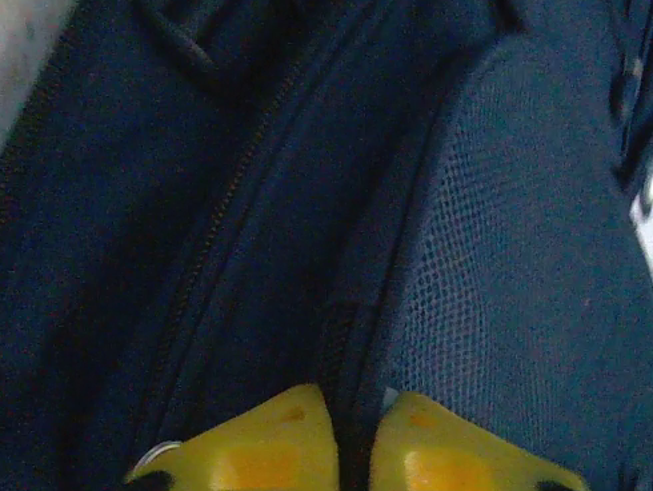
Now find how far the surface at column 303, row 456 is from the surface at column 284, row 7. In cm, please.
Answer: It's about 14.1 cm.
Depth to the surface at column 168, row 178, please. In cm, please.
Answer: It's 15.4 cm away.
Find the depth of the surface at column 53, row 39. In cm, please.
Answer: It's roughly 14.6 cm from the lens.
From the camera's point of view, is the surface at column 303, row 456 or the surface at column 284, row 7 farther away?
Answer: The surface at column 284, row 7 is further.
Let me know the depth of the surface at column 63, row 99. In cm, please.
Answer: The camera is 13.3 cm from the surface at column 63, row 99.
